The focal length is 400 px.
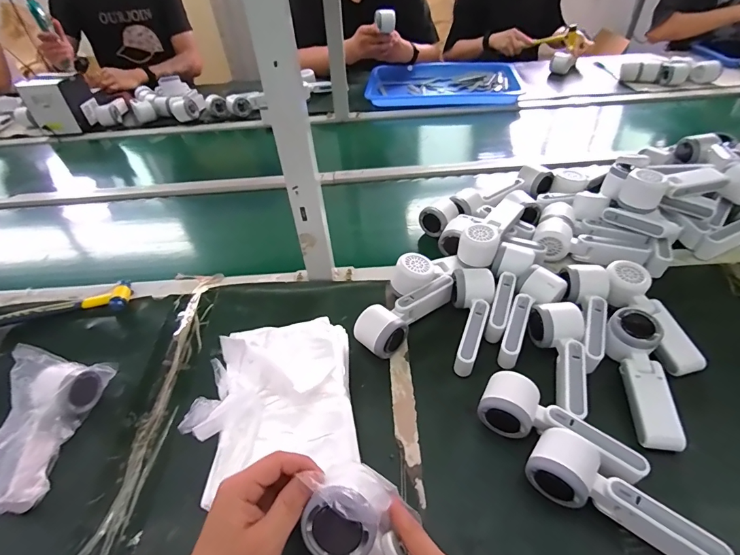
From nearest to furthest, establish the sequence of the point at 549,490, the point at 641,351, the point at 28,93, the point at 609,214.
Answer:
the point at 549,490
the point at 641,351
the point at 609,214
the point at 28,93

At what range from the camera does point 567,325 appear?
0.519m

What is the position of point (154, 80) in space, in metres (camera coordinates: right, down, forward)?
(-0.749, -0.683, 1.382)

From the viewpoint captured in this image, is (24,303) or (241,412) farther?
(24,303)

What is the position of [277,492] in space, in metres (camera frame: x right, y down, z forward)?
(-0.073, 0.168, 0.311)

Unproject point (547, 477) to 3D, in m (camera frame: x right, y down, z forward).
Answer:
(0.175, 0.197, 0.394)

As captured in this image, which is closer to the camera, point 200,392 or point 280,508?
point 280,508

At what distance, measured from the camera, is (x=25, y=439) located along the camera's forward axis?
1.430 feet

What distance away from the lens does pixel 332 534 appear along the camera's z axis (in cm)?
30.2

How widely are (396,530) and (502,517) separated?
15.2 cm

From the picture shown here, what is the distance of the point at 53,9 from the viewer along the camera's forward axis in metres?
1.350

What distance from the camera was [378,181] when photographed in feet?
3.040

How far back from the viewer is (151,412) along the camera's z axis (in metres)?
0.508

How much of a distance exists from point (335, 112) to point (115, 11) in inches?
38.41

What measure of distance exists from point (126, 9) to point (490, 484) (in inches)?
73.22

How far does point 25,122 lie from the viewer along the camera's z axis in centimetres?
125.0

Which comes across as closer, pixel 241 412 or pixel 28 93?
pixel 241 412

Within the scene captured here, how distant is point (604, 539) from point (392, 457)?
0.218 meters

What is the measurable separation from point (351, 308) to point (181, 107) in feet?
3.059

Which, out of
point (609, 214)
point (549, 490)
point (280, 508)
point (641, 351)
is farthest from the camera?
point (609, 214)

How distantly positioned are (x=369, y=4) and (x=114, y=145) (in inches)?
40.07

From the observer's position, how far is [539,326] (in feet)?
1.769

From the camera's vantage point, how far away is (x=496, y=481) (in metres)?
0.439
